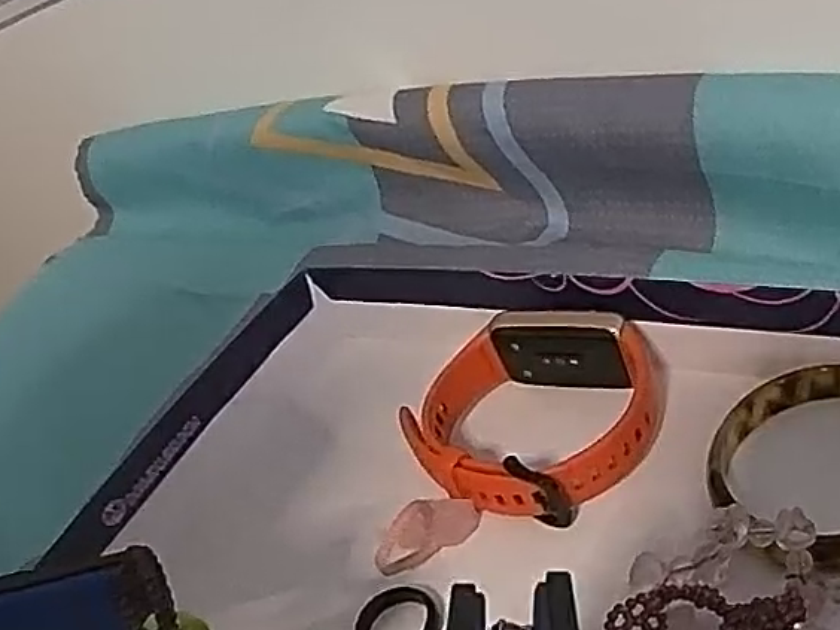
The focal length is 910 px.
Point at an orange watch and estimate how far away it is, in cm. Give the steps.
Location: (533, 346)
Edges: (457, 498), (634, 325)
Apparent size = sqrt((634 - 457)^2 + (498 - 325)^2) = 248 px
Real size ≈ 6.6 cm
Depth = focal length * real size / apparent size = 910 * 6.6 / 248 = 24.2 cm
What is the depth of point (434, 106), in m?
0.368
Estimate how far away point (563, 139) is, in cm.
33.8
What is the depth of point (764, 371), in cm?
24.0
